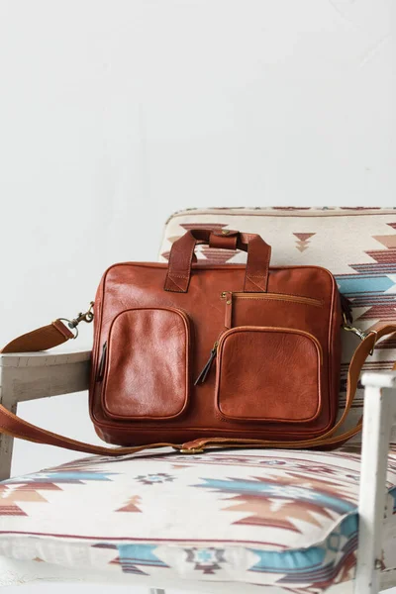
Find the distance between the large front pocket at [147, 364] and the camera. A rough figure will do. about 2.0 metres
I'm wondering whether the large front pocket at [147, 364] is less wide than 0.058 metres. no
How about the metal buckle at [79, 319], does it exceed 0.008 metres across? yes
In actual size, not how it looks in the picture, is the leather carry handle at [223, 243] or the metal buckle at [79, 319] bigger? the leather carry handle
